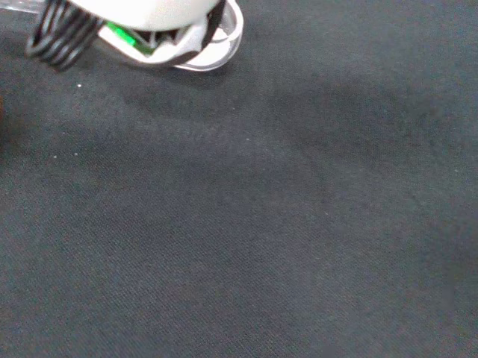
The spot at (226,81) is 0.000 m above the work surface.
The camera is 0.136 m above the work surface.
